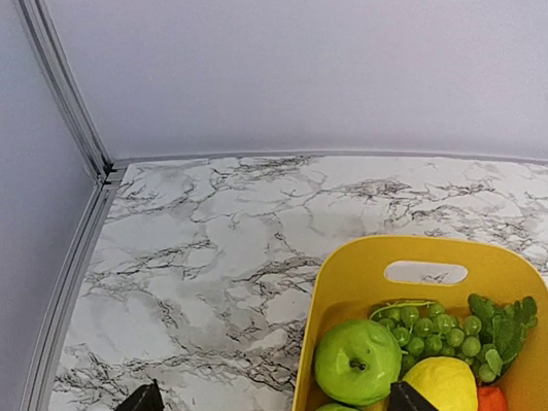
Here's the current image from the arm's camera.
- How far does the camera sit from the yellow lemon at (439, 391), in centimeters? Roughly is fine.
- 22 centimeters
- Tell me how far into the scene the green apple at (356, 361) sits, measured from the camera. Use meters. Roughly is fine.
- 0.25 meters
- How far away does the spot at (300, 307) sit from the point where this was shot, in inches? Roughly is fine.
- 14 inches
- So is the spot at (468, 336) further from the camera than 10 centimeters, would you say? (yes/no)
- yes
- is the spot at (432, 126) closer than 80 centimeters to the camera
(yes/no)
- yes
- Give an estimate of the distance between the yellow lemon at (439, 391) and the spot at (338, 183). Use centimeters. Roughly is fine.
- 31 centimeters
